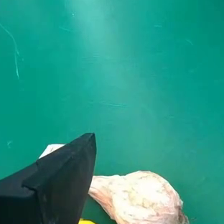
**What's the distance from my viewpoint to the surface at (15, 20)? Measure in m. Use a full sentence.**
From the lens, the surface at (15, 20) is about 0.248 m away.

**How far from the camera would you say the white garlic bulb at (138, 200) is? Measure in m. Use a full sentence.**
From the viewpoint of this photo, the white garlic bulb at (138, 200) is 0.136 m away.

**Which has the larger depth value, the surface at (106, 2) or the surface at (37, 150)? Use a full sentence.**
Checking the surface at (106, 2) against the surface at (37, 150), the farther from the camera turns out to be the surface at (106, 2).

